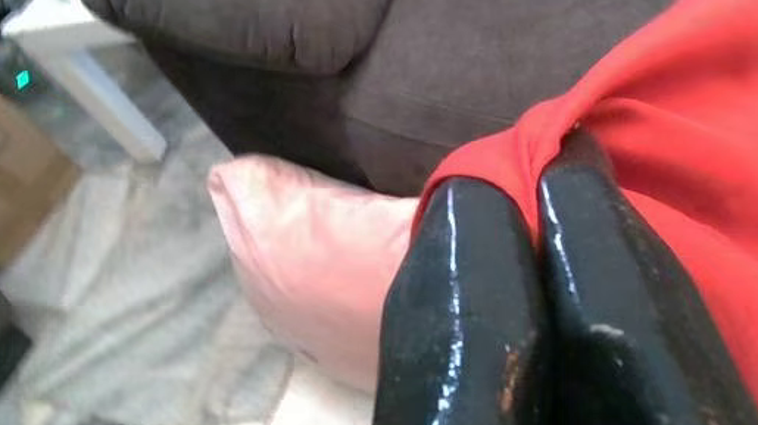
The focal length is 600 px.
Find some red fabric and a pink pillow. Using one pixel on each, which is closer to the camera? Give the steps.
Red fabric: at (707, 113), depth ≈ 11.5 cm
Pink pillow: at (318, 243), depth ≈ 56.2 cm
Depths: 11.5 < 56.2
Closer: red fabric
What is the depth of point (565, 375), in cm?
6.2
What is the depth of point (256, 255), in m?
0.577
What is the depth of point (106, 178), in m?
1.092
